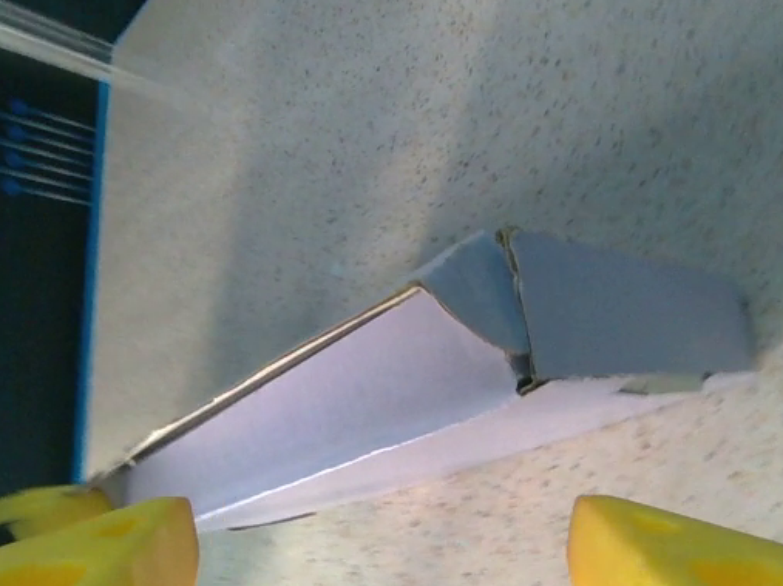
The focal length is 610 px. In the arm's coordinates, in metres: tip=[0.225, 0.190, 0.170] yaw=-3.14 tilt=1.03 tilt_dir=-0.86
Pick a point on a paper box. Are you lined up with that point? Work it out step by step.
Paper box: at (527, 341)
Spot straight below the gripper: (737, 490)
Error right in the image ~ 0.010 m, ignoring height (the point only appears left of the landing spot because of the viewpoint)
Error up in the image ~ 0.032 m
Image right, in the arm's axes = (cos(yaw), sin(yaw)) = (cos(-3.14), sin(-3.14)) = (-1.000, -0.002)
Image up, in the arm's axes = (-sin(yaw), cos(yaw)) = (0.002, -1.000)
Move = error right * image right + error up * image up = 0.010 * (-1.000, -0.002) + 0.032 * (0.002, -1.000) = (-0.010, -0.032) m
Goal = tip + move = (0.225, 0.190) + (-0.010, -0.032) = (0.215, 0.158) m
Length of the move = sqrt((-0.010)**2 + (-0.032)**2) = 0.034 m
Lined up (within 0.02 m)? 0.034 >= 0.02, so no
